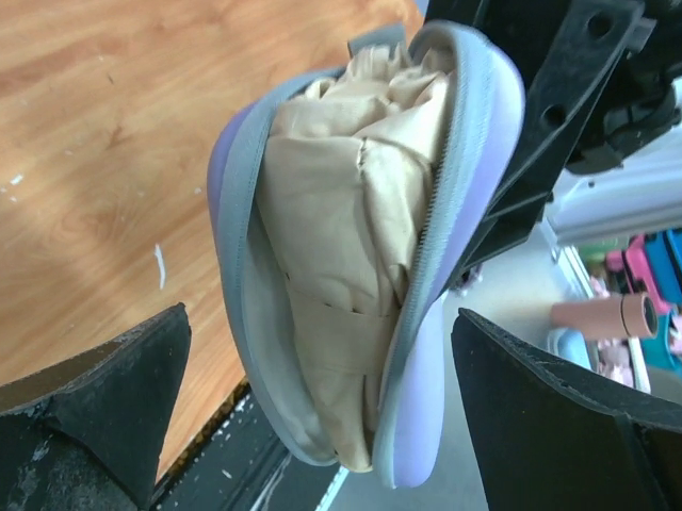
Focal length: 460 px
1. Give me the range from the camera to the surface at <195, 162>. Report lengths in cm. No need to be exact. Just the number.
38
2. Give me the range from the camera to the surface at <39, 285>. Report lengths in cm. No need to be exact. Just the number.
28
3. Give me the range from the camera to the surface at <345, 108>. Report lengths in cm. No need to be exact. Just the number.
11
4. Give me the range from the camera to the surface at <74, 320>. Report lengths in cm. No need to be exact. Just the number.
29
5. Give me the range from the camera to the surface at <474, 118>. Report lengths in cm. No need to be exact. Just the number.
11
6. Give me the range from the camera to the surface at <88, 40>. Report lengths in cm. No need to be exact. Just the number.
33
